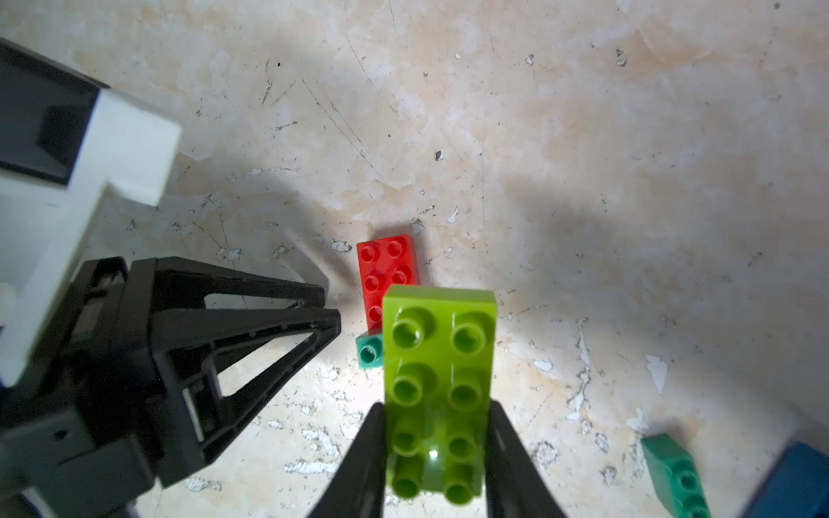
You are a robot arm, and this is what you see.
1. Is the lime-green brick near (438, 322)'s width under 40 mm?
yes
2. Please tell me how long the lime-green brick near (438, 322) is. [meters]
It's about 0.057 m long.
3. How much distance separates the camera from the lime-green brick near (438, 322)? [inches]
That's 3.0 in.
